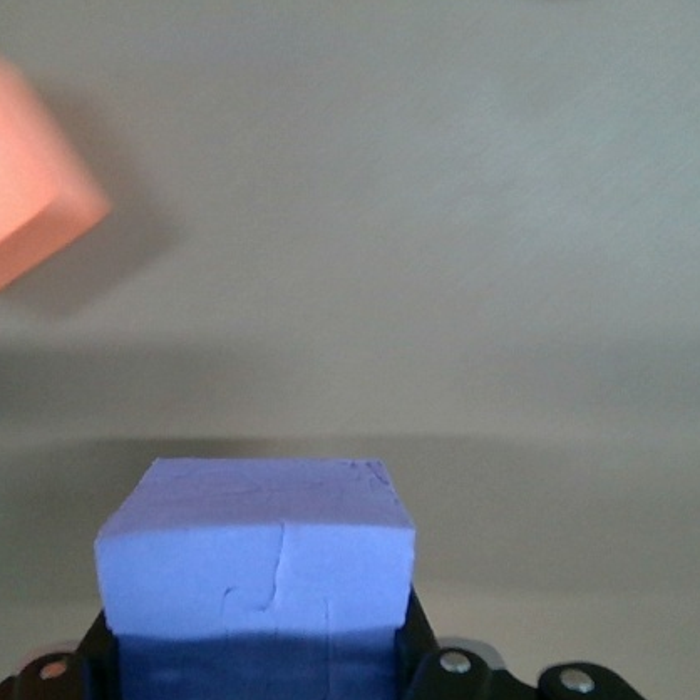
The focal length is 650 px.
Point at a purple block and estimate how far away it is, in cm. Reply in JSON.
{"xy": [257, 575], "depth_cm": 12.4}
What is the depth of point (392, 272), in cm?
25.4
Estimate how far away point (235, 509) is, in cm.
13.2
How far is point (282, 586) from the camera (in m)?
0.125
